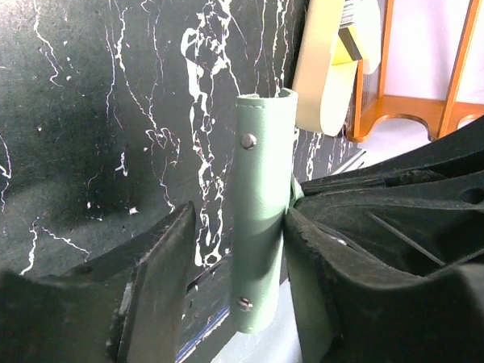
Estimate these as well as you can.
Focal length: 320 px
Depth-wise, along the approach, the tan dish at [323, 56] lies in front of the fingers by 22.9cm.
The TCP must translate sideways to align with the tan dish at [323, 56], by 8.8cm right.
